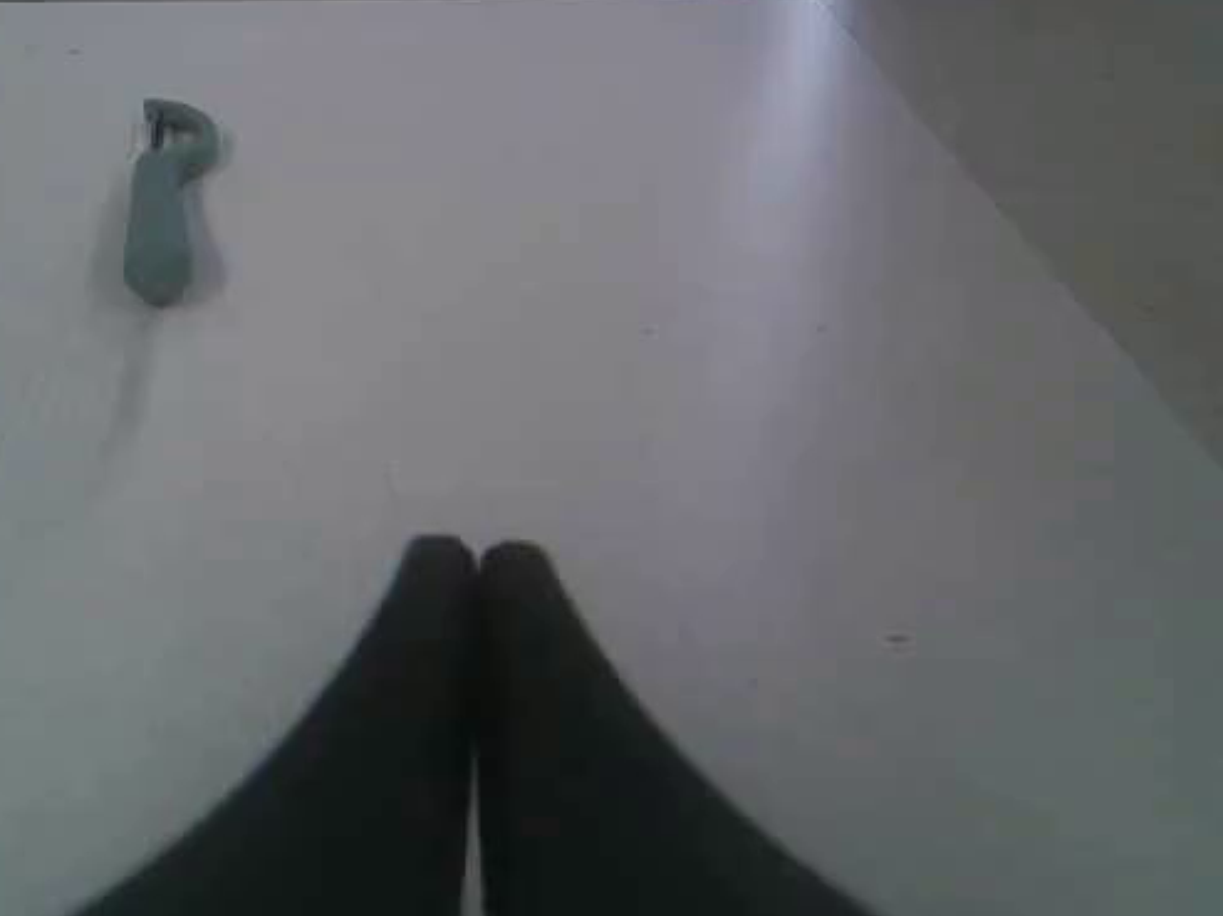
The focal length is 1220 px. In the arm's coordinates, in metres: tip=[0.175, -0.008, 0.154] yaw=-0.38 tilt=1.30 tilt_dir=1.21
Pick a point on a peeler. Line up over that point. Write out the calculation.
Peeler: pixel (162, 206)
Where the gripper would land: below the image
Error right in the image ≈ -0.129 m
Error up in the image ≈ 0.342 m
Image right, in the arm's axes = (cos(yaw), sin(yaw)) = (cos(-0.38), sin(-0.38)) = (0.929, -0.371)
Image up, in the arm's axes = (-sin(yaw), cos(yaw)) = (0.371, 0.929)
Move = error right × image right + error up × image up = -0.129 × (0.929, -0.371) + 0.342 × (0.371, 0.929) = (0.007, 0.366) m
Goal = tip + move = (0.175, -0.008) + (0.007, 0.366) = (0.182, 0.358) m
Length of the move = √(0.007² + 0.366²) = 0.366 m
Lined up already (within 0.02 m)? 0.366 ≥ 0.02, so no
